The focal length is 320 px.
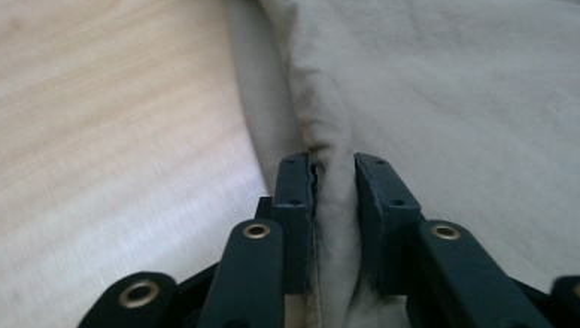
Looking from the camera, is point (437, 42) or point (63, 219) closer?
point (63, 219)

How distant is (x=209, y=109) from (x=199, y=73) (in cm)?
1.9

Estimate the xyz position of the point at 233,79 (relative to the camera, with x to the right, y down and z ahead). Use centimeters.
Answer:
(-2.3, -3.4, 13.2)

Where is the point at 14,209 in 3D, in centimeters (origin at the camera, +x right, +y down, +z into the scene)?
(-9.1, 1.5, 10.8)

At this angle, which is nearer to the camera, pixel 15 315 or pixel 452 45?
pixel 15 315

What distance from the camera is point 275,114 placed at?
113 millimetres

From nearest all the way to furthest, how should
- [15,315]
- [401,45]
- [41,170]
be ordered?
[15,315] < [41,170] < [401,45]

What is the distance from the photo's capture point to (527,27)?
15.0 cm

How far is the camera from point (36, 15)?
0.486 feet

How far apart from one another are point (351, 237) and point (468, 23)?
0.400 ft

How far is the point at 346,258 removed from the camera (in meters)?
0.087

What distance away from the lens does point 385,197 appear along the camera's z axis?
0.077m

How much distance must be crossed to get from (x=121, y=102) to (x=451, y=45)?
14.1 centimetres

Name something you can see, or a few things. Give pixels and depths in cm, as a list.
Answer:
- garment (468, 96): 12.3 cm

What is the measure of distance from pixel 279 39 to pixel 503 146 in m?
0.093

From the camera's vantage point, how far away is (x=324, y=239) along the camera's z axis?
0.089 meters

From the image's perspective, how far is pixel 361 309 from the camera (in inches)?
3.31

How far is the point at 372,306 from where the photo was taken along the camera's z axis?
8.4cm
